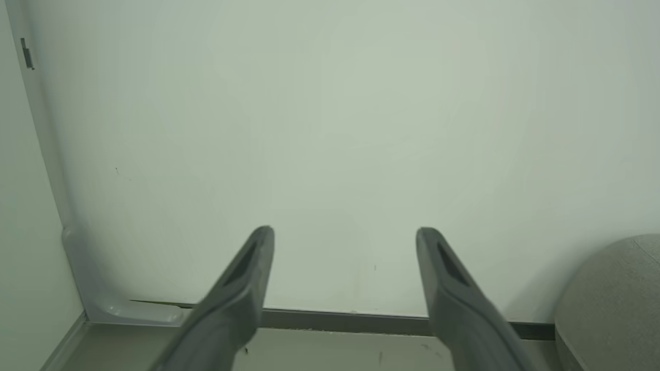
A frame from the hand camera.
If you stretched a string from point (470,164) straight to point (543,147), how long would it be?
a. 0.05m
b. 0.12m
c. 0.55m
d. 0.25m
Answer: b
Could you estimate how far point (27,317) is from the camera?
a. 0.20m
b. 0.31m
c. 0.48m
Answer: c
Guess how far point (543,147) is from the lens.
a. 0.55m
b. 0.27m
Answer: a
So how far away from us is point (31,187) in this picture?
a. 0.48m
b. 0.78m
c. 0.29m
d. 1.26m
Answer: a
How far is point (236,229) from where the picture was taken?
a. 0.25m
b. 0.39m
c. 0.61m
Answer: c
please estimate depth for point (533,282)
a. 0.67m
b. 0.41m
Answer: a
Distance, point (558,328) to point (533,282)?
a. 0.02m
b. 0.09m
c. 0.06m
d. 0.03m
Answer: b
